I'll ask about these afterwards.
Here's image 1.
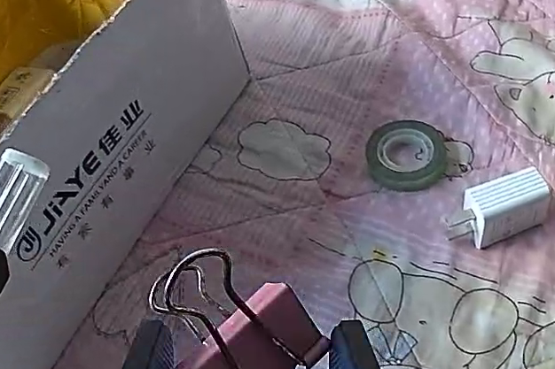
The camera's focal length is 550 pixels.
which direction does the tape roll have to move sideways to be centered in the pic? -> left
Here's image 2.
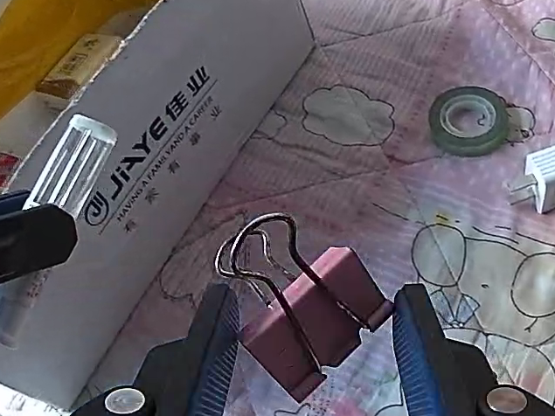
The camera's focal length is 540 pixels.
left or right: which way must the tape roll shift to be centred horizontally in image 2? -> left
